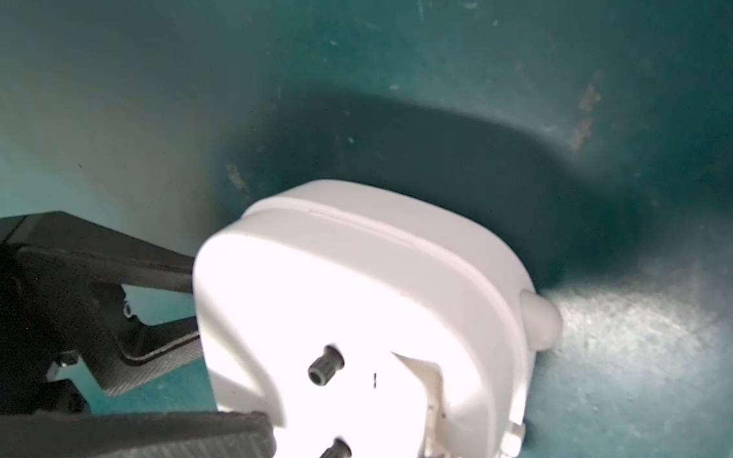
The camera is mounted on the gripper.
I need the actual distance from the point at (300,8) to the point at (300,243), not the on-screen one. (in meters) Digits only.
0.064
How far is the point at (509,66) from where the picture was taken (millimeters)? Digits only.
102
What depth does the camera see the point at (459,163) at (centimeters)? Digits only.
11.6
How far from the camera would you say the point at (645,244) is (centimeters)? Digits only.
9.7
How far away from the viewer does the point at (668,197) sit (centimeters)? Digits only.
9.1
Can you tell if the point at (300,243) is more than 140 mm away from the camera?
No
